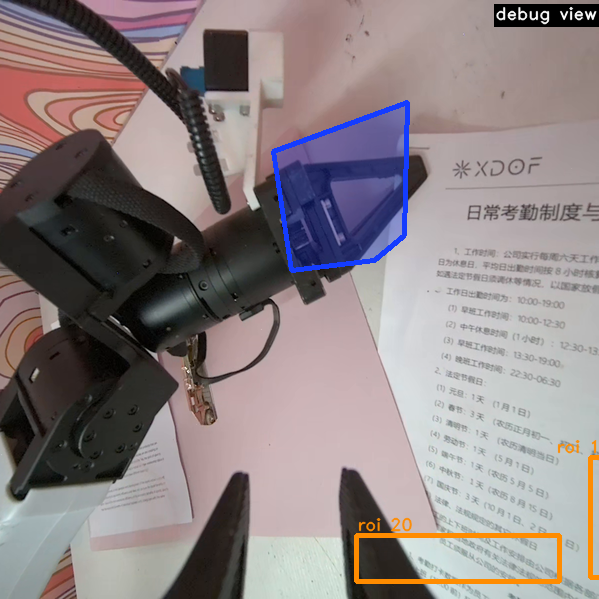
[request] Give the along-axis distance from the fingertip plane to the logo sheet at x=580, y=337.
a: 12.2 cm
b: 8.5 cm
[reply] b
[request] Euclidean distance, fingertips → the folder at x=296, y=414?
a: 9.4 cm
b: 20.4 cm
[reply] b
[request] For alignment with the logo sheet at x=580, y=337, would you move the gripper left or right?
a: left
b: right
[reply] b
